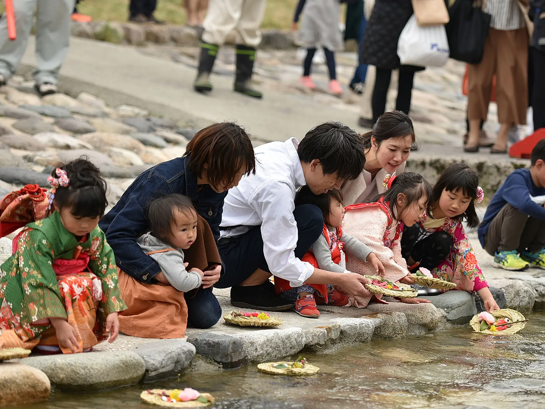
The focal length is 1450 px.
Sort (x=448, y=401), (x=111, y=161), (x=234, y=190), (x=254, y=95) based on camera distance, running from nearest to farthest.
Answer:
(x=448, y=401) < (x=234, y=190) < (x=111, y=161) < (x=254, y=95)

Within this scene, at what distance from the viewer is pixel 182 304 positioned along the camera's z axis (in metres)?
5.34

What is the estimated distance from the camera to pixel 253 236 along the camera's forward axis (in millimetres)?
6082

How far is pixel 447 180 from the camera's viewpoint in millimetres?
6929

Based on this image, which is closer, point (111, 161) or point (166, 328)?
point (166, 328)

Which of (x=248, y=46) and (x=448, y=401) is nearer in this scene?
(x=448, y=401)

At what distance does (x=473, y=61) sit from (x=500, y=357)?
18.5ft

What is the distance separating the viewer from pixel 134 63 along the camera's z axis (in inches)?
604

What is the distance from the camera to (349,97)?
17.8 metres

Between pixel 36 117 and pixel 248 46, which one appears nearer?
pixel 36 117

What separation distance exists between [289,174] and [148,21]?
14453 mm

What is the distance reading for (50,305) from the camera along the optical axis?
432cm

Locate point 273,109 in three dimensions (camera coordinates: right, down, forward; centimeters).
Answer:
(1, -92, 1408)

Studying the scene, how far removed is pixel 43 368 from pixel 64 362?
7 centimetres

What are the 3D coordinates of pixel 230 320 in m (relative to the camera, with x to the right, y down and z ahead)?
(-0.16, 0.45, 5.67)

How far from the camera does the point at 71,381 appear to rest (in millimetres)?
4279

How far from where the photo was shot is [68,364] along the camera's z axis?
14.0 feet

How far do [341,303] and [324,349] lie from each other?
0.98m

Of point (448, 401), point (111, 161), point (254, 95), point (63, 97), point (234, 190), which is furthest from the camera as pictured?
point (254, 95)

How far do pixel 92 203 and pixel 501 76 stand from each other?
7499 mm

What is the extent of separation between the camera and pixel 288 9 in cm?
2799

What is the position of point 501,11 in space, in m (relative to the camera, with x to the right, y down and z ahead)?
(1.77, -1.49, 11.21)

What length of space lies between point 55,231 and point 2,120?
6226mm
